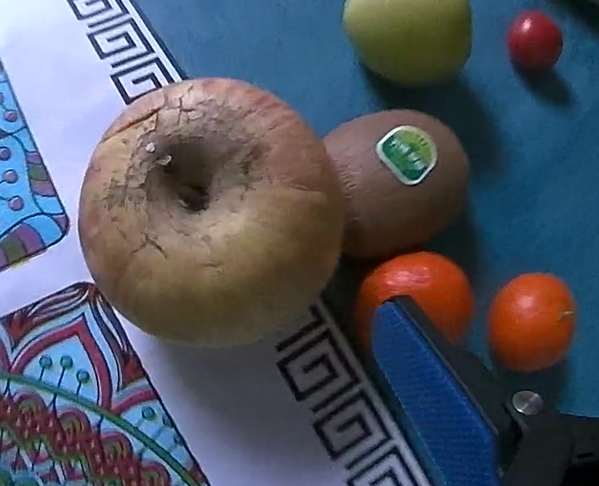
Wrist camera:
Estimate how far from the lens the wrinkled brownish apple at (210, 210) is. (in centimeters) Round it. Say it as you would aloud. eleven centimetres
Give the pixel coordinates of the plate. not in the image
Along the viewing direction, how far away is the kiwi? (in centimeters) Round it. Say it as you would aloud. fifteen centimetres
